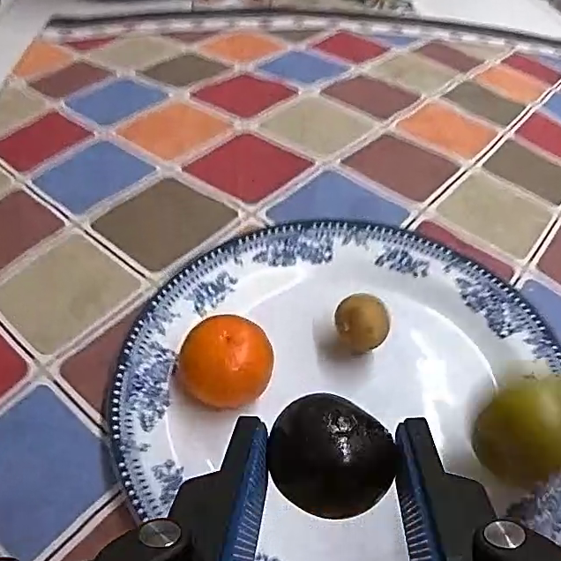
Q: which is narrower irl: the small brownish fruit at (362, 321) or the orange at (225, 361)?
A: small brownish fruit
Q: Moving the chequered cloth at (250, 165) toward the small brownish fruit at (362, 321): up or down, as seen in the picture?
A: down
Q: The small brownish fruit at (362, 321) is the target. Which way does the blue-rimmed plate at (161, 332) have to move in the image to reach it, right or left?
A: right
